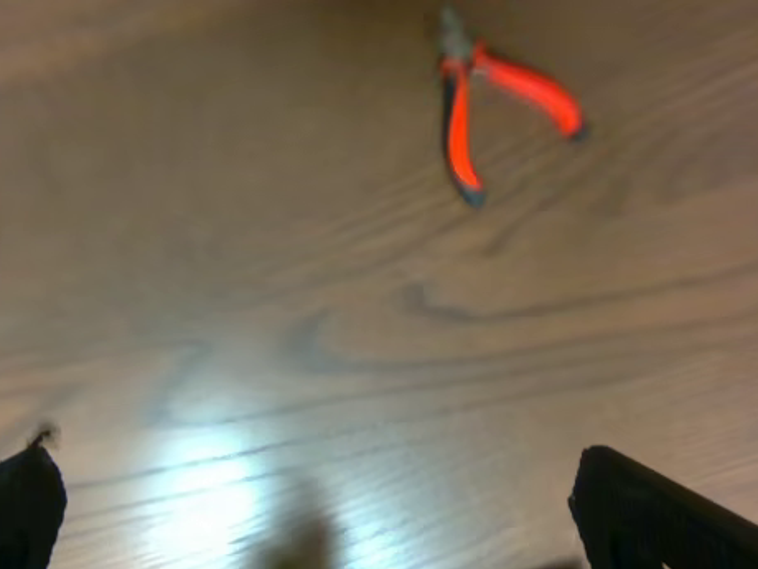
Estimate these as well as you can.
the pliers lateral offset from jaws: 86 mm right.
in-hand camera vertical offset from the tool axis to the pliers: 68 mm up.
gripper advance to level with the pliers: 261 mm.
